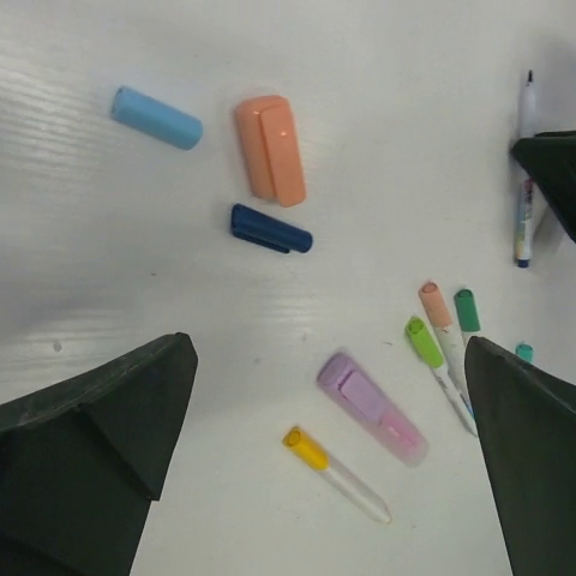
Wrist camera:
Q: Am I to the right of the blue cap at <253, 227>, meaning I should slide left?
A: yes
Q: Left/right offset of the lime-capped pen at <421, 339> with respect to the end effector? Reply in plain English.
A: 2.1 in right, approximately.
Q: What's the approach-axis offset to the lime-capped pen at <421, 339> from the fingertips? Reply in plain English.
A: 3.2 in from the fingertips.
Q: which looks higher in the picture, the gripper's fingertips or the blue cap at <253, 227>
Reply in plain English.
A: The blue cap at <253, 227> is higher in the picture.
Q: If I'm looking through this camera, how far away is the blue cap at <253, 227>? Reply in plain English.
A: It's about 8.0 in away.
